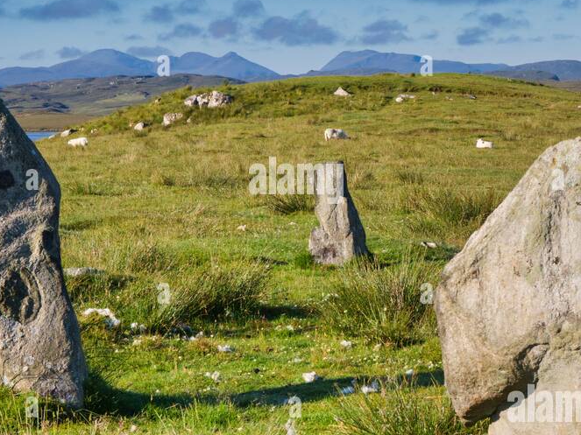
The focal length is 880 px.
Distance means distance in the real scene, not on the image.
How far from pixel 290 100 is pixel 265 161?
3070cm

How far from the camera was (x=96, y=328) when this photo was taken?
11.9 m

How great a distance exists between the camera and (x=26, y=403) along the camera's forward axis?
8455 millimetres

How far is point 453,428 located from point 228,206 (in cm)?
1764

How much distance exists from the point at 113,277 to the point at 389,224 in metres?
9.06

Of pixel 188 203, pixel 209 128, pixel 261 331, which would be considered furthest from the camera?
pixel 209 128

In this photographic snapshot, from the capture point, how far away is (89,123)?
61867 millimetres

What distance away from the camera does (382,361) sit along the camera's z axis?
11181 mm

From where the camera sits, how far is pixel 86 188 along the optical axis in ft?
91.1

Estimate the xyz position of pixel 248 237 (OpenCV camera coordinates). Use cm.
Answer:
(-92, 44, 1925)

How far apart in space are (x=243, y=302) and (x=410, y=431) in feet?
21.7

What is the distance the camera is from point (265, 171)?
3068cm

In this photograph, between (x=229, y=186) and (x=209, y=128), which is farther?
(x=209, y=128)

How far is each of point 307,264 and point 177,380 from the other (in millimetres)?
6503

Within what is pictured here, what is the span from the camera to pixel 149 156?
37.7m

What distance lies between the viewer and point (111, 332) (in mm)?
11947

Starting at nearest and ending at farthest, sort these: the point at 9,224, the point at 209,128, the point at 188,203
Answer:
1. the point at 9,224
2. the point at 188,203
3. the point at 209,128

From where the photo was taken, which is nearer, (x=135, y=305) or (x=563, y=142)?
(x=563, y=142)

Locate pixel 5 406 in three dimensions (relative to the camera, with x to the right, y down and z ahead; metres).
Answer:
(-2.71, 1.80, 8.44)

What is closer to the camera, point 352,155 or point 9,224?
point 9,224

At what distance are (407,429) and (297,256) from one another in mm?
10049

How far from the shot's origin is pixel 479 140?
41365 millimetres

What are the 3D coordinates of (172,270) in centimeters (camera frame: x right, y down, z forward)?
(-206, 91, 1538)
